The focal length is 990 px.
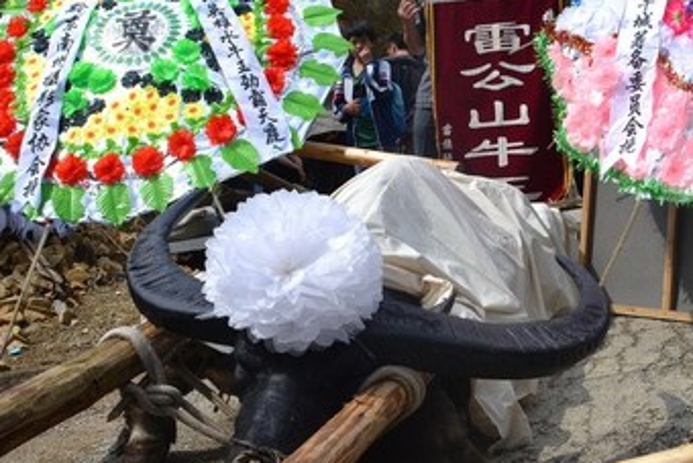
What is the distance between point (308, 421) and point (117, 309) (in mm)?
5423

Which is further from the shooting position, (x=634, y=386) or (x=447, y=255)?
(x=634, y=386)

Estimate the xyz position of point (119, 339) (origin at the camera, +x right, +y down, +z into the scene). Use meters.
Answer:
(-0.71, 0.34, 3.20)

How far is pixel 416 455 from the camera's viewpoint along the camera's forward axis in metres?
3.35

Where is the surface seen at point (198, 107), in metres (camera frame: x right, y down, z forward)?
(-0.57, -0.48, 3.91)

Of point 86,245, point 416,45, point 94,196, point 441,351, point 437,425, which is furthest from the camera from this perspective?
point 86,245

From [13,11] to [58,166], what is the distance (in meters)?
0.93

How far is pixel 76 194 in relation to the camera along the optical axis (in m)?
3.91

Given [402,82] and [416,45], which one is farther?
[402,82]

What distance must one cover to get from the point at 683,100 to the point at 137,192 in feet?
7.72

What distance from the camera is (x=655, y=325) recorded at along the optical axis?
4943 millimetres

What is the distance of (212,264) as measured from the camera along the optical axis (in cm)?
279

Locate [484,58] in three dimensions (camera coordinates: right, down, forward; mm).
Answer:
(781, -985, 5541)

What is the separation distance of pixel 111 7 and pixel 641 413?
109 inches

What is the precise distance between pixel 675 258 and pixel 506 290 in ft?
5.86

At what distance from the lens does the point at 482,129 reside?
5626 mm

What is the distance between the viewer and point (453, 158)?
18.8 feet

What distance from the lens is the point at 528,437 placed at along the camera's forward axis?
12.1 feet

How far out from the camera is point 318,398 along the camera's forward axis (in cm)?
266

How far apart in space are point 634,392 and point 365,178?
1545 millimetres

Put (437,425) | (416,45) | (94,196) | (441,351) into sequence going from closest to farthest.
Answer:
(441,351) → (437,425) → (94,196) → (416,45)

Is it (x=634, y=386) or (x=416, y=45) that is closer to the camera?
(x=634, y=386)

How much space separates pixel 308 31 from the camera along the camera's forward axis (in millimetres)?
4044
